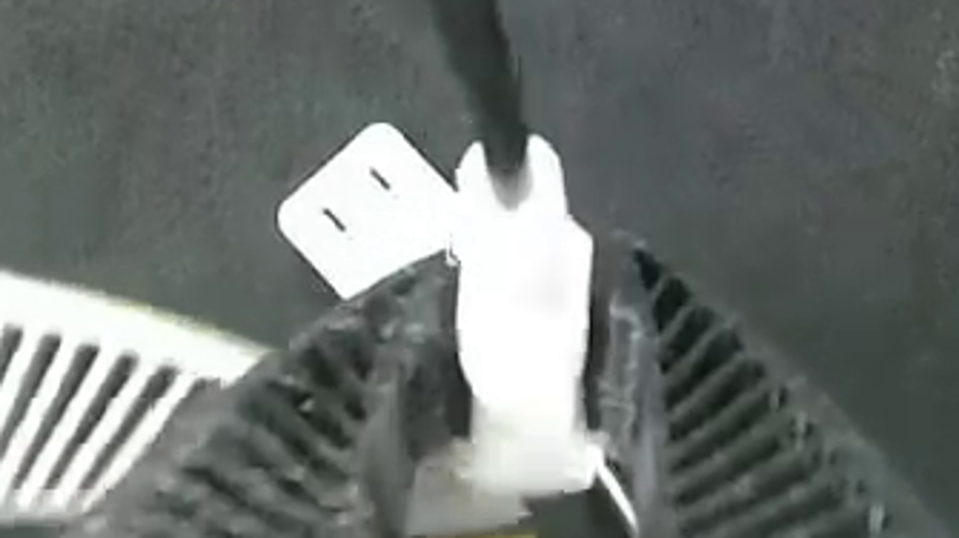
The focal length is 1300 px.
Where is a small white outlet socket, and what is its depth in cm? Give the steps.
Location: (367, 204)
Opposite edges: (315, 268), (430, 165)
Size in the image = sqrt((430 - 315)^2 + (268 - 165)^2) = 154 px
Actual size ≈ 3.2 cm
Depth = focal length * actual size / size in the image = 1300 * 3.2 / 154 = 27.0 cm
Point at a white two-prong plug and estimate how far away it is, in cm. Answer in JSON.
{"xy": [519, 327], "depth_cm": 12.3}
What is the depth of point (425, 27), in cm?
27.7
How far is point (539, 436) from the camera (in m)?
0.12
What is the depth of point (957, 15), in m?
0.28
